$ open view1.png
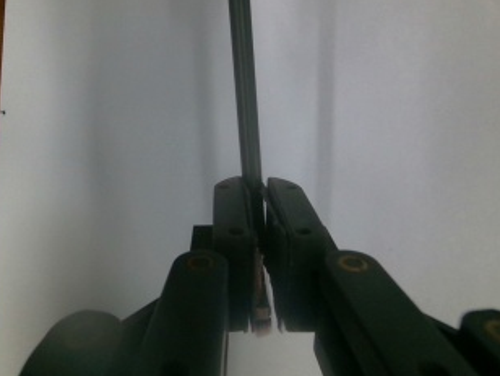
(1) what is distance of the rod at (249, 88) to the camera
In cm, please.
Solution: 9.2 centimeters
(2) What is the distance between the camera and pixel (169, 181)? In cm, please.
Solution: 15.6 centimeters
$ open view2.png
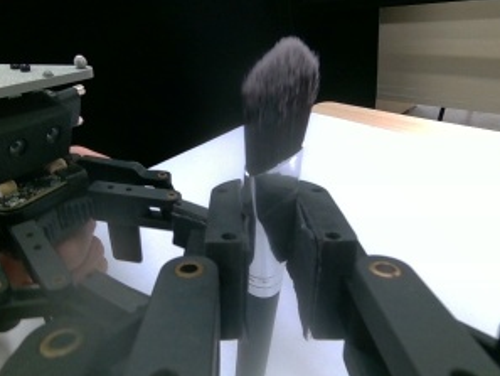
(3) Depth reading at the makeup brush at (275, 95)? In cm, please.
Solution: 7.6 centimeters
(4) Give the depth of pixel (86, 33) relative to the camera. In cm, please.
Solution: 85.0 centimeters
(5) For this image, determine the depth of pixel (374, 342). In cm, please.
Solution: 6.7 centimeters
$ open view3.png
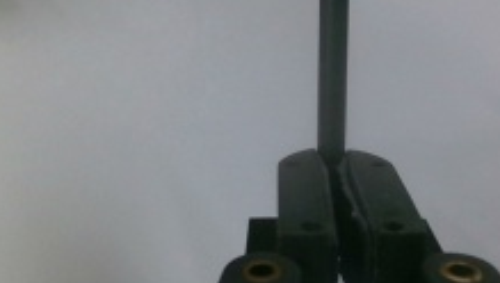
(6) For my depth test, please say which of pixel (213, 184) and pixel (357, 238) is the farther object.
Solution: pixel (213, 184)
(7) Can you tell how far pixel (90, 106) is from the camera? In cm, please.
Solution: 28.8 centimeters
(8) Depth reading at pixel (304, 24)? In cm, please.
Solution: 32.1 centimeters
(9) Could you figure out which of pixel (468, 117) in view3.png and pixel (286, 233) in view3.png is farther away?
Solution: pixel (468, 117) in view3.png
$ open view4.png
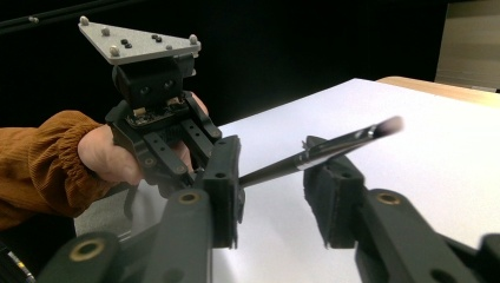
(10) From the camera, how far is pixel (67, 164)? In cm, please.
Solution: 24.9 centimeters
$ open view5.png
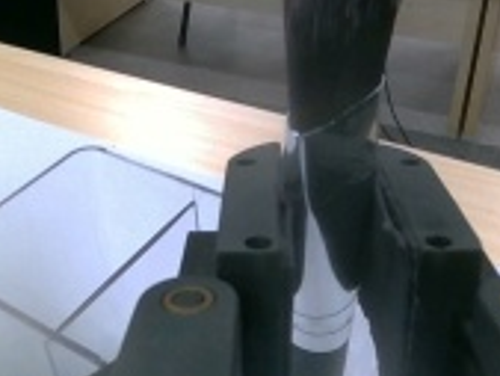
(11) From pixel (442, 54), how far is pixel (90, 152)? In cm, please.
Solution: 147.5 centimeters
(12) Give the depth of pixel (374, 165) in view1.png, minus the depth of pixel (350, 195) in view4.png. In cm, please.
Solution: 8.4 centimeters
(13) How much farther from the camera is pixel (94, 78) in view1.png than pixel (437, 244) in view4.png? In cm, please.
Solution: 9.8 centimeters
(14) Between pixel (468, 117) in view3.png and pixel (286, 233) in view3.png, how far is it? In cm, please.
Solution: 20.2 centimeters
